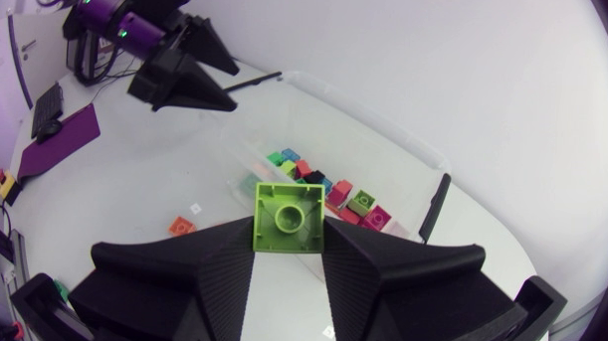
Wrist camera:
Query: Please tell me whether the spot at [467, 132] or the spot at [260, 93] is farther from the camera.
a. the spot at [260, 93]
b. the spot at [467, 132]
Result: b
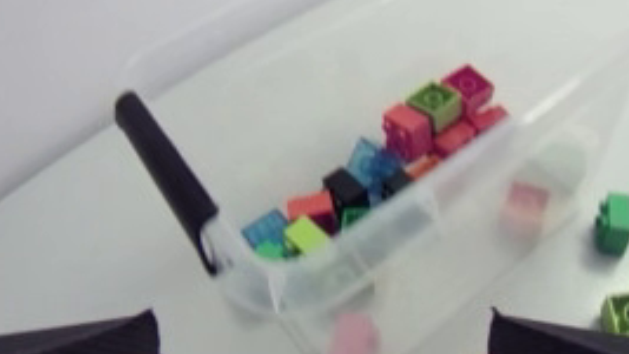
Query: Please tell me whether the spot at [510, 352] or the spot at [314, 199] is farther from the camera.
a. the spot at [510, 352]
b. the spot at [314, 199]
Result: b
